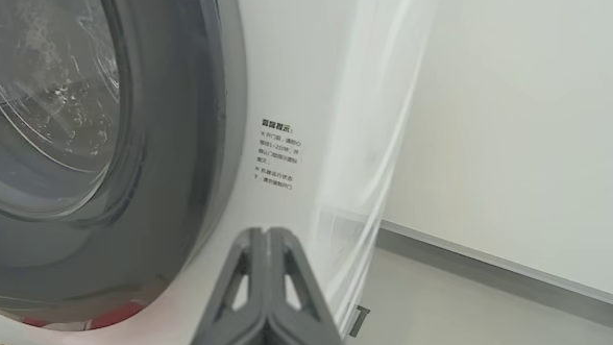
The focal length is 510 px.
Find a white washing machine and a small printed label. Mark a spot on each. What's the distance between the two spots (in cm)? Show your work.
White washing machine: at (114, 2), depth ≈ 32.3 cm
Small printed label: at (280, 146), depth ≈ 34.3 cm
Offset in the image plane ≈ 13.8 cm
Depth offset = 34.3 − 32.3 = 2.0 cm
Distance = √(offset in the image plane² + depth offset²) = √(13.8² + 2.0²) = 13.9 cm
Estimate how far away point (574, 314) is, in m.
0.955
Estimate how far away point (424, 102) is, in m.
0.864
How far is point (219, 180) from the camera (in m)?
0.338
